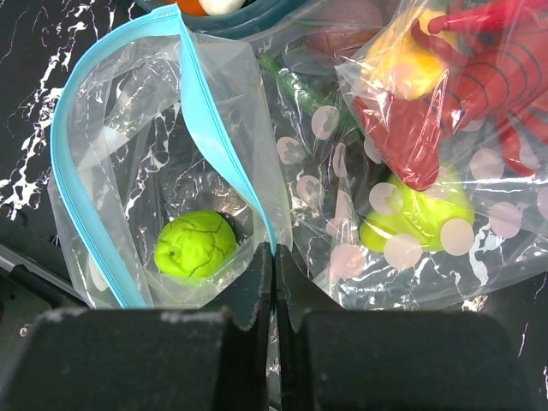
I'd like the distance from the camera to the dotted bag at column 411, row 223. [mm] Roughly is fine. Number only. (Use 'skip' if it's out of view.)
242
